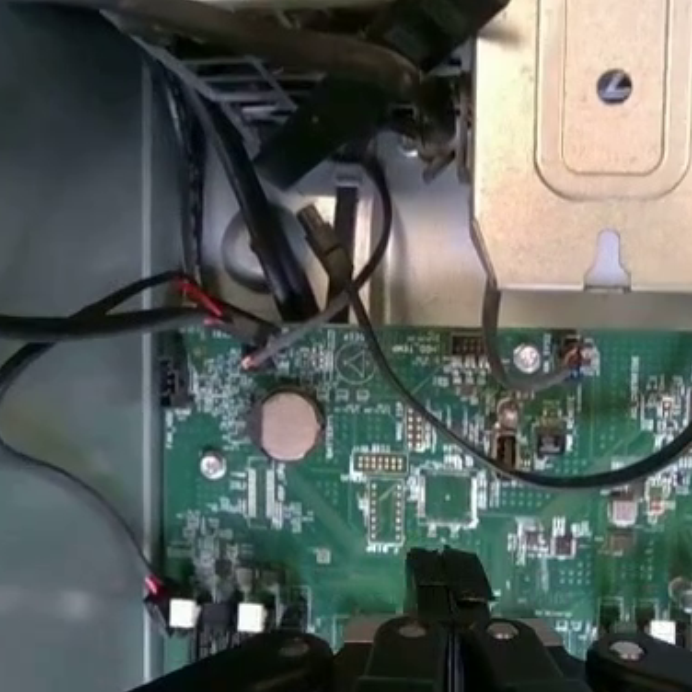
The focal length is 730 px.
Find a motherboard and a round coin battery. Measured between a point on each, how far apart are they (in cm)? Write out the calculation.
Motherboard: pixel (575, 448), depth ≈ 21.3 cm
Round coin battery: pixel (288, 424), depth ≈ 21.7 cm
Gap in the image plane ≈ 8.5 cm
Depth gap = 21.7 - 21.3 = 0.4 cm
Straight-line distance = √(gap in the image plane² + depth gap²) = √(8.5² + 0.4²) = 8.5 cm
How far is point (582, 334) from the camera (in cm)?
21.2
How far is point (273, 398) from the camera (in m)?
0.217
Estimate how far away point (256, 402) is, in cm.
21.9
